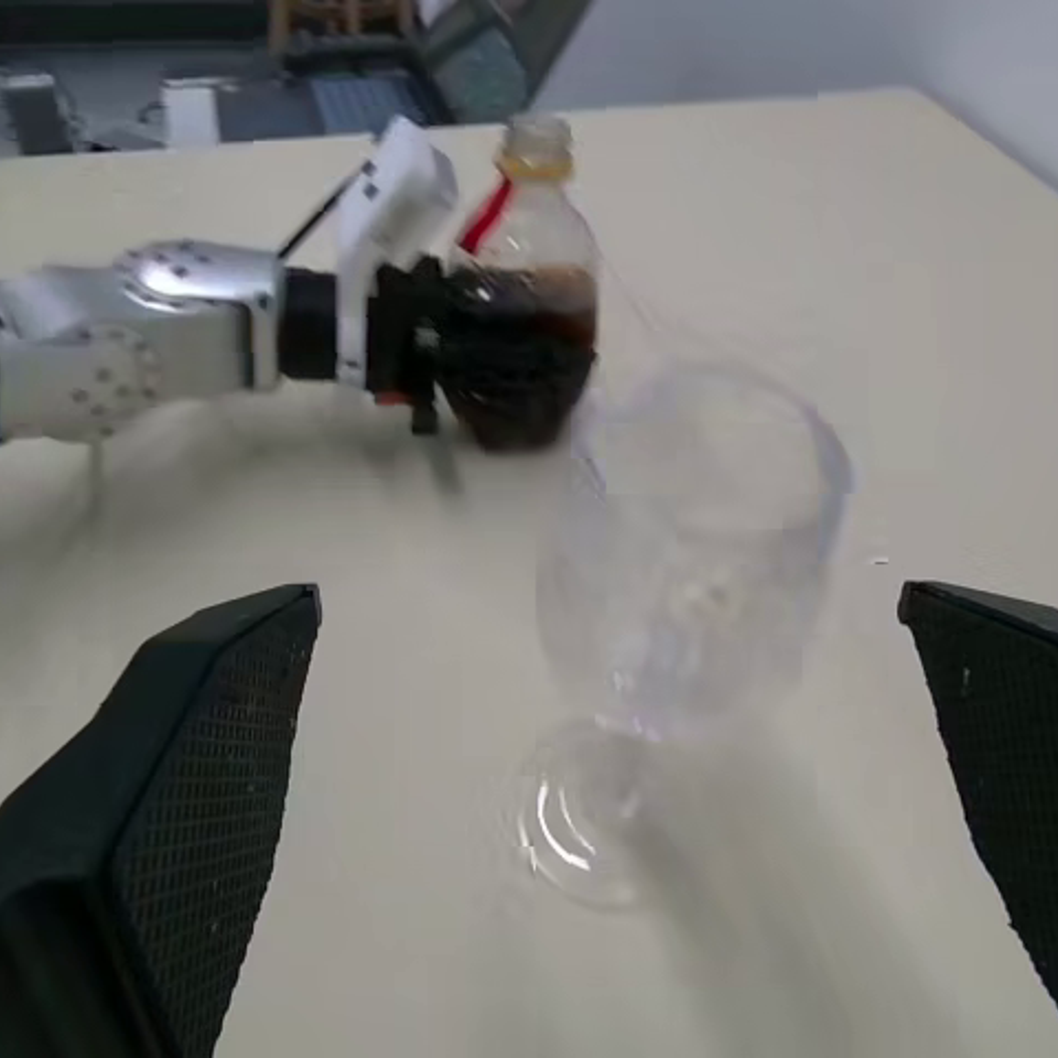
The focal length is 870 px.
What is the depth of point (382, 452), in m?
0.428
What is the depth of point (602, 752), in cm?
32.7
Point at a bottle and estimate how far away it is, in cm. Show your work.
Pixel: (523, 263)
Endpoints: (517, 449), (529, 114)
Size in the image = sqrt((529 - 517)**2 + (449 - 114)**2) = 335 px
Real size ~ 15.3 cm
Distance = focal length * real size / size in the image = 870 * 15.3 / 335 = 39.7 cm
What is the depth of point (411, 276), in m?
0.377
